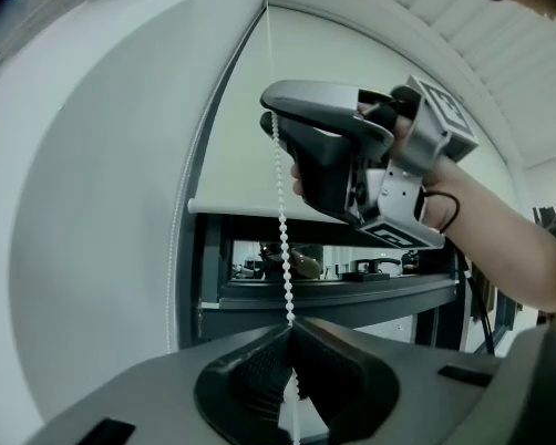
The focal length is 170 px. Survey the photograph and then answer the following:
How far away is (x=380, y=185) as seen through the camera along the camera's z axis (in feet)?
0.34

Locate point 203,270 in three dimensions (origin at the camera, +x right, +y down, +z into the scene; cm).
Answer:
(-13.5, 8.5, 27.9)

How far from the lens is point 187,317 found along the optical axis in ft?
0.76

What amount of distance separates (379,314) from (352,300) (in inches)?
3.85

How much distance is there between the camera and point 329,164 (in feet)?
0.48

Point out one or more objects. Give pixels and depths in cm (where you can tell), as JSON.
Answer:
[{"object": "roller blind", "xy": [237, 126], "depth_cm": 29.0}, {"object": "bead chain", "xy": [284, 258]}]

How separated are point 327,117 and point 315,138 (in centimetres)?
3.2

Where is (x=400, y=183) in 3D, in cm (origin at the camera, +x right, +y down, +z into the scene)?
(8.5, -2.9, 10.0)

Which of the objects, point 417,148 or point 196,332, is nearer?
point 417,148

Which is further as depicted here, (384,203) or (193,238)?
(193,238)

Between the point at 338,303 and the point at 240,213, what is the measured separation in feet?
0.88

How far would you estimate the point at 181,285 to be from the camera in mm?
238

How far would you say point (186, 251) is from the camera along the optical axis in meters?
0.26

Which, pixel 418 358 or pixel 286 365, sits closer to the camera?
pixel 418 358

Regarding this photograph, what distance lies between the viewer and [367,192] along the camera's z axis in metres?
0.11

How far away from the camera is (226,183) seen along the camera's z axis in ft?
0.85

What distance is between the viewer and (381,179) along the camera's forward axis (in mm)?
105

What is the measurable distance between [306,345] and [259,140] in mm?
310
